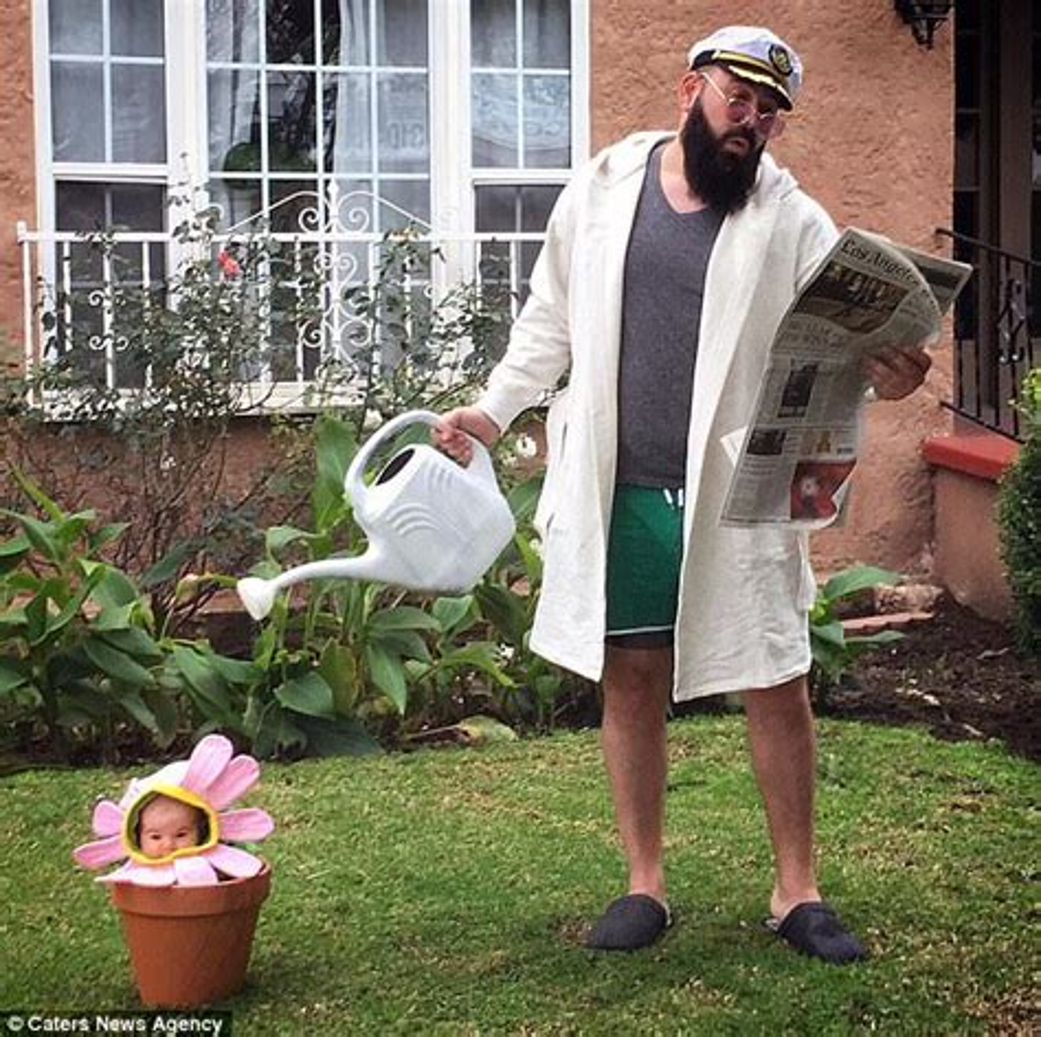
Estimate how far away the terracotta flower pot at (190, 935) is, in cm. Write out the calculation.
Edges: (108, 885), (271, 885)
True span ~ 29.8 cm
Span in the image = 271 - 108 = 163 px
Focal length ~ 2010 px
Distance = focal length * true span / span in the image = 2010 * 29.8 / 163 = 367.5 cm
